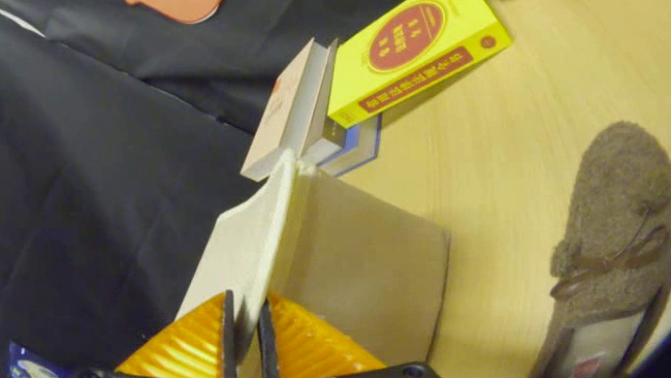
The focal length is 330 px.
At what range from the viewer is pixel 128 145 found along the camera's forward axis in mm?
913

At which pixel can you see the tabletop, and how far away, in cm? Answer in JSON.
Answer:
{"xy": [512, 127], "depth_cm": 28.0}

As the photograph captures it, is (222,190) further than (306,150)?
Yes

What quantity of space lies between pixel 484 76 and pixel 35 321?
1288 millimetres

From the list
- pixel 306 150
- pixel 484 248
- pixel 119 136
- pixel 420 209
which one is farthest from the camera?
pixel 119 136

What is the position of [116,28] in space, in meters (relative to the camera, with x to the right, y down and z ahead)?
(-0.697, -0.597, 0.790)

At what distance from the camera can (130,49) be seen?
851 millimetres

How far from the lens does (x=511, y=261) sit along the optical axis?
22.4 centimetres

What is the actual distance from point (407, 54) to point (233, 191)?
798 mm

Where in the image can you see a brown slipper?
[615,220]

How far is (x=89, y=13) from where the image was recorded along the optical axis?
742 millimetres

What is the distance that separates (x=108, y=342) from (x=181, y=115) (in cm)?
92.4

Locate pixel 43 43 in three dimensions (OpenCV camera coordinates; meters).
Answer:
(-1.099, -0.619, 0.787)

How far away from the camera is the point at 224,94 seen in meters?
0.966

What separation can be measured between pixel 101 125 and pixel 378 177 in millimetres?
951

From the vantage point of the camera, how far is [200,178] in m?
0.995

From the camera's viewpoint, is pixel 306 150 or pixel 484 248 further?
pixel 306 150

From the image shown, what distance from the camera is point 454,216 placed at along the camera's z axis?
0.299 m

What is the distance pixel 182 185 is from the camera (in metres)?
0.969
